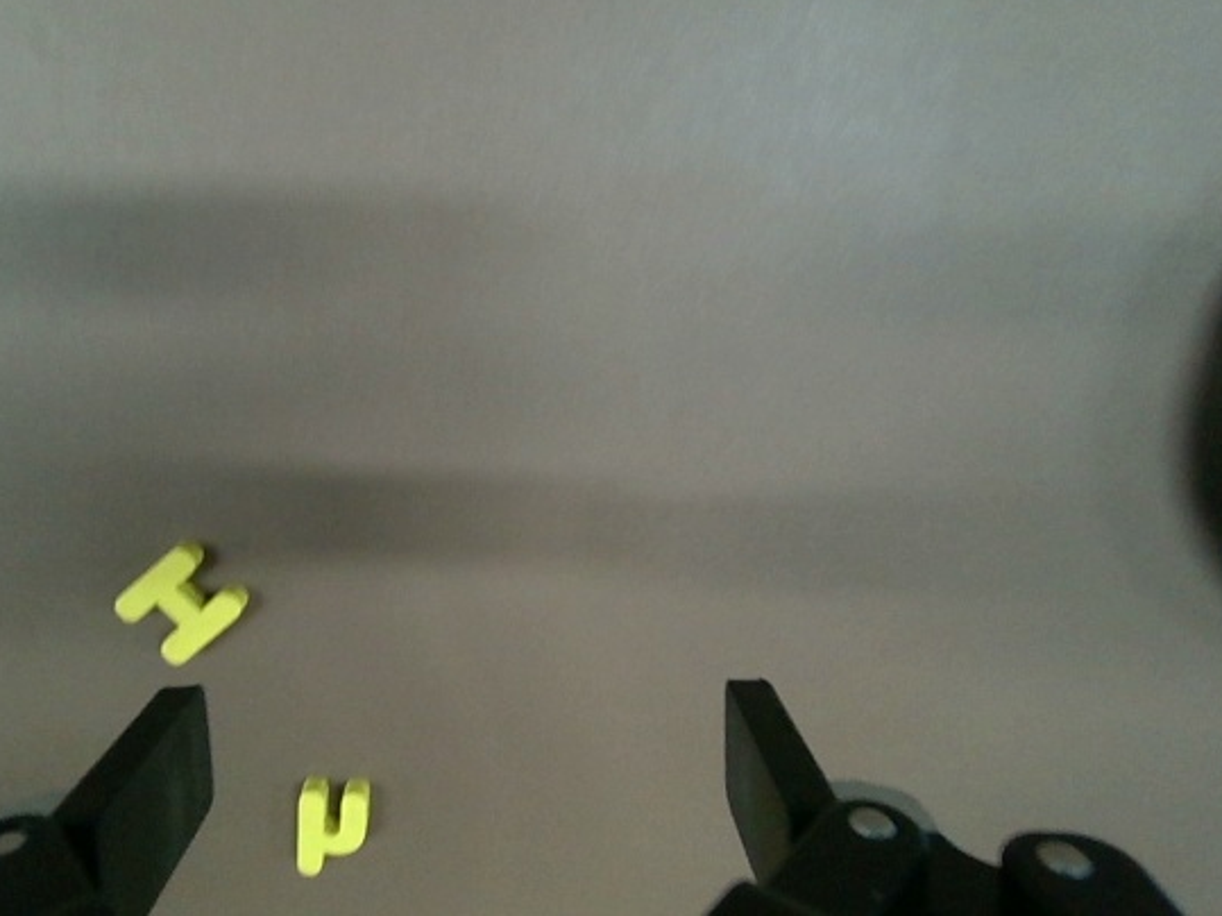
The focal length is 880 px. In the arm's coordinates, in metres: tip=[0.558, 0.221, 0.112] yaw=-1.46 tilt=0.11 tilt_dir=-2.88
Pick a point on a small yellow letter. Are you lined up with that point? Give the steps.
Small yellow letter: pixel (327, 835)
Where the gripper would land: (481, 481)
Gap right in the picture ≈ -0.056 m
Gap up in the picture ≈ -0.125 m
Picture right, in the arm's axes = (cos(yaw), sin(yaw)) = (cos(-1.46), sin(-1.46)) = (0.111, -0.994)
Picture up, in the arm's axes = (-sin(yaw), cos(yaw)) = (0.994, 0.111)
Move = gap right * picture right + gap up * picture up = -0.056 * (0.111, -0.994) + (-0.125) * (0.994, 0.111) = (-0.130, 0.042) m
New position = tip + move = (0.558, 0.221) + (-0.130, 0.042) = (0.428, 0.263) m
Distance to move = sqrt((-0.130)^2 + 0.042^2) = 0.137 m
Lined up (within 0.02 m)? 0.137 >= 0.02, so no
